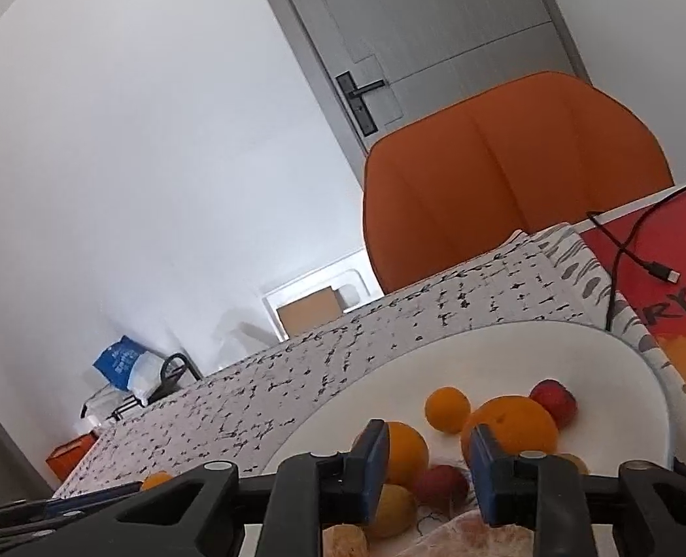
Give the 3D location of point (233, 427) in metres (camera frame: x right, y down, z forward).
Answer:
(-0.099, 0.128, 0.410)

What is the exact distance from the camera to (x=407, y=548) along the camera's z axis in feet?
0.570

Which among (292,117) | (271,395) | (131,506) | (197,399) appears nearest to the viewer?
(131,506)

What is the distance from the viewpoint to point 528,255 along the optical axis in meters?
0.407

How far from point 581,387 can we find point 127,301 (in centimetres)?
207.4

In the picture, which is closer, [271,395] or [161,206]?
[271,395]

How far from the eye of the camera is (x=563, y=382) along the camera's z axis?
0.702 feet

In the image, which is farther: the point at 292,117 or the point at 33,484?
the point at 33,484

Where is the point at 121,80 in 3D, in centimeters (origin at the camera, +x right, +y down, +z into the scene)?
(-89.4, -77.4, 166.8)

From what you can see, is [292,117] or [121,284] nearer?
[292,117]

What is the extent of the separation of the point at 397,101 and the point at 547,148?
0.969 meters

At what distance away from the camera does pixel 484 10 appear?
140.9 centimetres

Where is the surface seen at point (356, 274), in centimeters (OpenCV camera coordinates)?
(4.7, -1.3, 176.2)

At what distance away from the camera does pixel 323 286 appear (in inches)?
70.65

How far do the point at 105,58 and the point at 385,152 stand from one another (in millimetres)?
1537

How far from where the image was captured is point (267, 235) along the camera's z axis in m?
1.790

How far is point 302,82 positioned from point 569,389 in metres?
1.580

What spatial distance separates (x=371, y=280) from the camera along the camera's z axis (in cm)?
175.8

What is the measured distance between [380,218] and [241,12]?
127.4cm

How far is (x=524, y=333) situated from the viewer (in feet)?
0.807

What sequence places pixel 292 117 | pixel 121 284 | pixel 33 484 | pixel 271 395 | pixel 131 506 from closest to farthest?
pixel 131 506 → pixel 271 395 → pixel 292 117 → pixel 121 284 → pixel 33 484

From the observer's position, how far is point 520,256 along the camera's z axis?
1.371 feet

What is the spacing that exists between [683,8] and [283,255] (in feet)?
4.899
